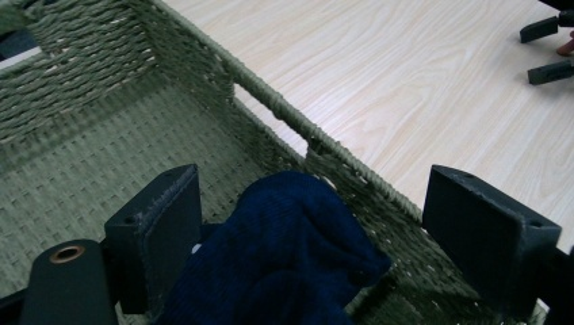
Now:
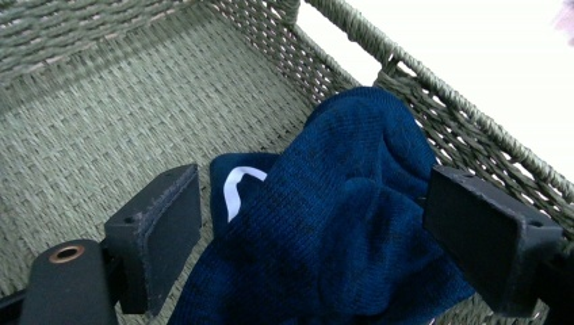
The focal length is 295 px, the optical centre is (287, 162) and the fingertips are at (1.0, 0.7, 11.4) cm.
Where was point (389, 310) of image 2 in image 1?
out of view
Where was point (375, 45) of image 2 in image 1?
[297, 126]
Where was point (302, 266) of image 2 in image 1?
out of view
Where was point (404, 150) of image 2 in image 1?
[330, 230]
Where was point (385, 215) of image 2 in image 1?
[299, 314]
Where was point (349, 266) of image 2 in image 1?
out of view
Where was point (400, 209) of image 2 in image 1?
[311, 307]
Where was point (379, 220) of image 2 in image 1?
[294, 317]
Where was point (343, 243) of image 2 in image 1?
out of view
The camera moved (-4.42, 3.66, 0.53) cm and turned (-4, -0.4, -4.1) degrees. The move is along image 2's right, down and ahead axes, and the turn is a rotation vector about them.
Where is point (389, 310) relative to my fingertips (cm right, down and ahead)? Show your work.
In image 1: out of view, so can't triangulate
Depth by eye ≈ 13.8 cm
Right of the camera = (x - centre x) · depth / focal length = (389 - 287) · 13.8 / 295 = 4.8 cm
Down from the camera = (y - centre y) · depth / focal length = (310 - 162) · 13.8 / 295 = 6.9 cm
Offset = (right, down, depth) - fingertips = (4.8, 6.9, 13.8) - (1.0, 0.7, 11.4) = (3.8, 6.2, 2.4) cm
Would closing now pinch that exact spot? no
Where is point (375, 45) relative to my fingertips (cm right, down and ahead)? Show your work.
In image 1: (297, 126)
Lens distortion: small
With the camera's turn undone = (297, 126) rotated by (4, 0.4, 4.1) degrees = (303, 106)
Disparity in x = 303 - 375 = -72 px
Pixels from centre = 303 - 287 = 16 px
Depth = (focal length · move right - pixels from centre · move ahead) / disparity = (295 · (-4.42) - 16 · 0.53) / (-72) = (-1303.9 - 8.48) / (-72) = -1312.38 / (-72) = 18.2 cm
Right of the camera = (x - centre x) · depth / focal length = (375 - 287) · 18.2 / 295 = 5.4 cm
Down from the camera = (y - centre y) · depth / focal length = (45 - 162) · 18.2 / 295 = -7.2 cm
Offset = (right, down, depth) - fingertips = (5.4, -7.2, 18.2) - (1.0, 0.7, 11.4) = (4.4, -7.9, 6.8) cm
Would closing now pinch that exact spot? no
